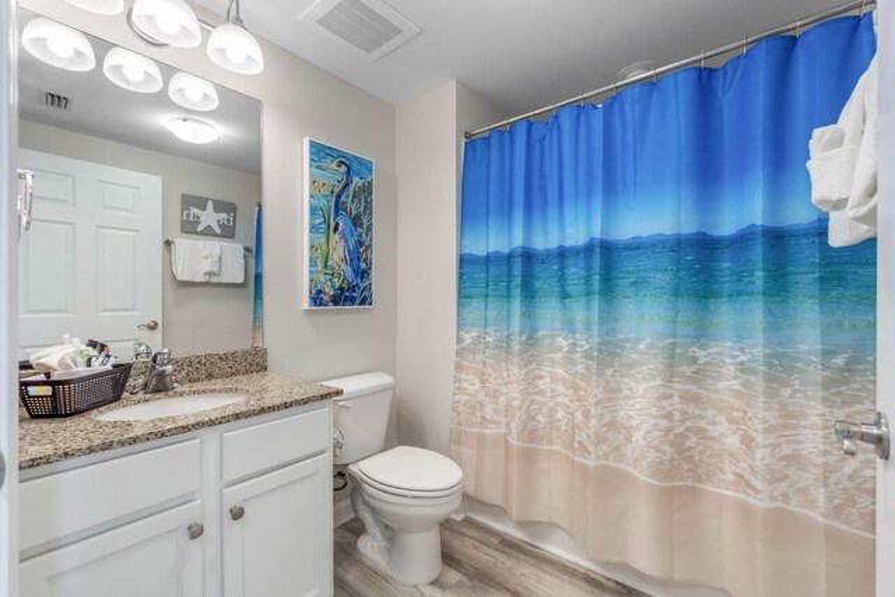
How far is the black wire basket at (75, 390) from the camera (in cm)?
104.1
